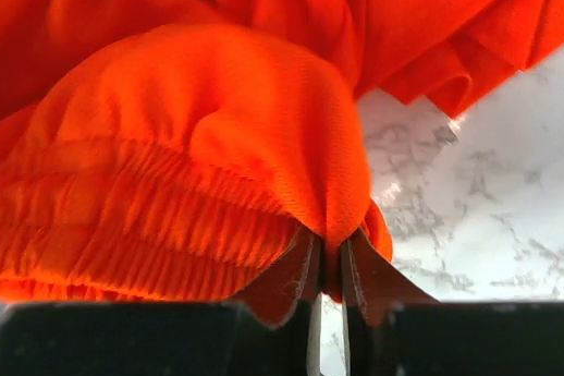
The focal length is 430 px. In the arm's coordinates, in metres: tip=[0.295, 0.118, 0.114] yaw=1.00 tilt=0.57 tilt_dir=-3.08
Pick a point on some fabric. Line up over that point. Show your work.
Fabric: at (188, 50)
Where the gripper would land: (399, 132)
Offset right in the image ≈ -0.063 m
Offset up in the image ≈ 0.054 m
Image right, in the arm's axes = (cos(yaw), sin(yaw)) = (cos(1.00), sin(1.00)) = (0.540, 0.841)
Image up, in the arm's axes = (-sin(yaw), cos(yaw)) = (-0.841, 0.540)
Move = offset right × image right + offset up × image up = -0.063 × (0.540, 0.841) + 0.054 × (-0.841, 0.540) = (-0.079, -0.024) m
Goal = tip + move = (0.295, 0.118) + (-0.079, -0.024) = (0.216, 0.094) m
Length of the move = √((-0.079)² + (-0.024)²) = 0.083 m
Already lined up (within 0.02 m)? 0.083 ≥ 0.02, so no
